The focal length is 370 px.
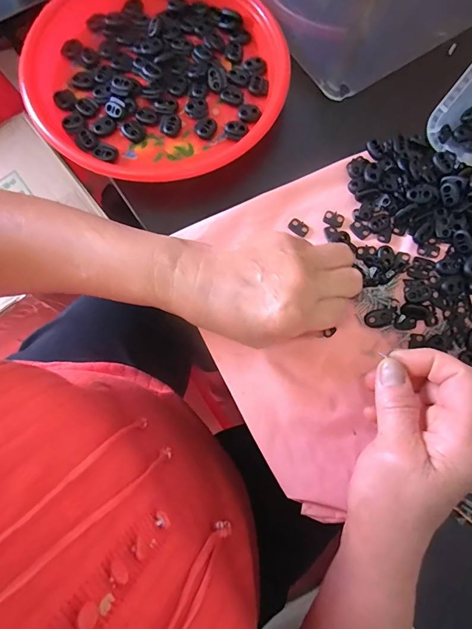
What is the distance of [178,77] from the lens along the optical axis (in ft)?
1.193

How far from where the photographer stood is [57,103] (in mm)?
360

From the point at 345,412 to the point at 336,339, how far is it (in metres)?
0.059

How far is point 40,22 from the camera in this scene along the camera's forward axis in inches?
13.97

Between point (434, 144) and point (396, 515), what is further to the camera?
point (434, 144)

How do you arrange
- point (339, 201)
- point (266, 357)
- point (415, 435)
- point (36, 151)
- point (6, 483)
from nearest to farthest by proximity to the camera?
point (6, 483), point (415, 435), point (266, 357), point (339, 201), point (36, 151)

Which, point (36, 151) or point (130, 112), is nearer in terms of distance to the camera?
point (130, 112)

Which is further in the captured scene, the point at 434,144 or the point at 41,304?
the point at 41,304

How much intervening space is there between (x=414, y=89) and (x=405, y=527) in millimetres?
453

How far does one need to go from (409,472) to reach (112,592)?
0.558ft

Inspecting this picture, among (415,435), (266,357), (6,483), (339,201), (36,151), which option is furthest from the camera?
(36,151)

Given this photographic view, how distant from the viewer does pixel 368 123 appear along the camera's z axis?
18.08 inches

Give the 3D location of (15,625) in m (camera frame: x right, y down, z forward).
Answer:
(-0.095, 0.134, 0.161)

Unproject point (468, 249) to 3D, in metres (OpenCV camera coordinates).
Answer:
(0.198, -0.055, 0.318)

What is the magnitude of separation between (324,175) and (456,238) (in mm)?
129

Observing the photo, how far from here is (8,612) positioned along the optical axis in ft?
0.526

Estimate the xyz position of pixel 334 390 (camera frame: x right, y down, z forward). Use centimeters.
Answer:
(8.0, 6.2, 30.1)

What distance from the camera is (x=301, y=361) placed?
1.000ft

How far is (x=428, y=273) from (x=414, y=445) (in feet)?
0.566

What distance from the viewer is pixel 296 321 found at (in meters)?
0.243

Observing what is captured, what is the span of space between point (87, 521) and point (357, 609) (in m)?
0.167

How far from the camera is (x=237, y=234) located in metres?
0.329

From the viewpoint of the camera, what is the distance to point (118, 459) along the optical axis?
0.241 meters
